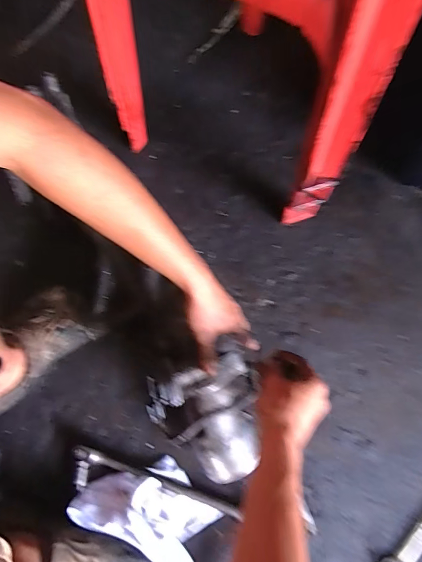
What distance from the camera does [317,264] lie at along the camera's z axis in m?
0.666

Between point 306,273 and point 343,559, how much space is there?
449 mm

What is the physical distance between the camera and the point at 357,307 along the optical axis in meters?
0.643

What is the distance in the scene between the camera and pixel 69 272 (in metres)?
0.696

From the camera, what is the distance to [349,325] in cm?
63.3

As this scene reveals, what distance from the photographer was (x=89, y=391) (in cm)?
59.3

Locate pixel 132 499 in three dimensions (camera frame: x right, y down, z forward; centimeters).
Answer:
(-11.4, 31.8, 51.5)

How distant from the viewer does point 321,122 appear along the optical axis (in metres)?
0.424

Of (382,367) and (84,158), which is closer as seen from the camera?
(84,158)

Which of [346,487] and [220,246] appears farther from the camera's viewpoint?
[220,246]

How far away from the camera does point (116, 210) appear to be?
1.072 feet

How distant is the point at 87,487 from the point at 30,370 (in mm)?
200

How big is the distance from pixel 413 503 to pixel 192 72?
3.040ft

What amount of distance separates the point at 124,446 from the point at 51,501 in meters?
0.124

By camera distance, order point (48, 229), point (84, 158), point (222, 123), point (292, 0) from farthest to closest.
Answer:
point (222, 123) > point (48, 229) > point (292, 0) > point (84, 158)

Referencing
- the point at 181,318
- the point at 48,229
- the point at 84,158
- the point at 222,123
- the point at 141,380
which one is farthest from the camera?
the point at 222,123

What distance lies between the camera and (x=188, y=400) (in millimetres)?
508

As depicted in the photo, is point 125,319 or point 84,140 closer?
point 84,140

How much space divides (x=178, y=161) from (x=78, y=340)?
0.399 metres

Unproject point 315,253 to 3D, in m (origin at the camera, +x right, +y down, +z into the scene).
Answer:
(0.199, -0.052, 0.673)

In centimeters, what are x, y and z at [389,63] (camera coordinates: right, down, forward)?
(18.9, -23.0, 37.5)

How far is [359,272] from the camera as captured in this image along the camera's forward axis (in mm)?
665

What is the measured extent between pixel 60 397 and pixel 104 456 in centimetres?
12.3
